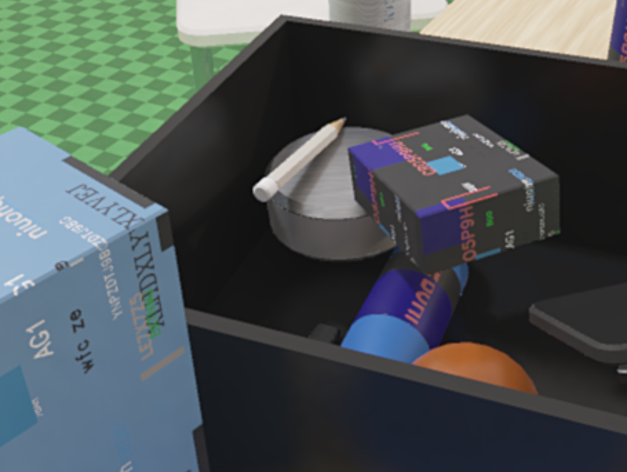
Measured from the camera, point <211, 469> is 37.7 centimetres away.
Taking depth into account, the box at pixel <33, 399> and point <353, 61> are 34.4 centimetres apart.
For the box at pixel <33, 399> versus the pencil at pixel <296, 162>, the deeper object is the pencil.
